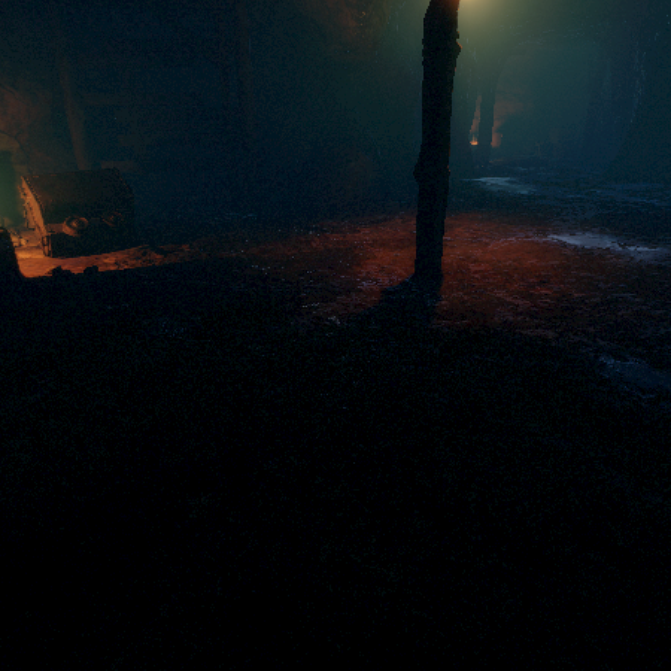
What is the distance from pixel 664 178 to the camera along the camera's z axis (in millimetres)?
13422

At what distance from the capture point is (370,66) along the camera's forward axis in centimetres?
1174

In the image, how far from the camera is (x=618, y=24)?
14.4 meters

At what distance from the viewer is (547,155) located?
859 inches

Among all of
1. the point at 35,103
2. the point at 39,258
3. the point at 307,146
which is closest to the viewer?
the point at 39,258

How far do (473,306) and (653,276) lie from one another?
263 centimetres

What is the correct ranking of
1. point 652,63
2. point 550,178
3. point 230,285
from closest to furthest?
point 230,285
point 652,63
point 550,178

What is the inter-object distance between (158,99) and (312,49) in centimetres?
375

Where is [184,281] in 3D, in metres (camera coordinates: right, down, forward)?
(-2.01, -0.75, 6.31)

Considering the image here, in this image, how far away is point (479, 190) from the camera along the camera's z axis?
12.8 metres

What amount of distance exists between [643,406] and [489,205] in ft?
28.9

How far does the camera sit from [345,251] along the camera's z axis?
7.72 m

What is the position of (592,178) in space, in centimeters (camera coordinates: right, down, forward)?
(819, -507, 1500)

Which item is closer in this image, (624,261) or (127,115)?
(624,261)

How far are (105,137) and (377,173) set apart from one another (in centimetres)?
683

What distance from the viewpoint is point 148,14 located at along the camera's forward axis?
10163 millimetres

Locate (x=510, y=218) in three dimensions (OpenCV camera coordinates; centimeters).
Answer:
(356, -242, 960)

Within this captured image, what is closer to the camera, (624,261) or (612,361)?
(612,361)

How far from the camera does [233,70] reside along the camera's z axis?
36.8ft

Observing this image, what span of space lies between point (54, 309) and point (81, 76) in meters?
7.50

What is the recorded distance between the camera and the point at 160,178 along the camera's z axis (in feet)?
38.0

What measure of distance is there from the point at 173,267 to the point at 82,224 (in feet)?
5.88

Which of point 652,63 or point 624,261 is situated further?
point 652,63
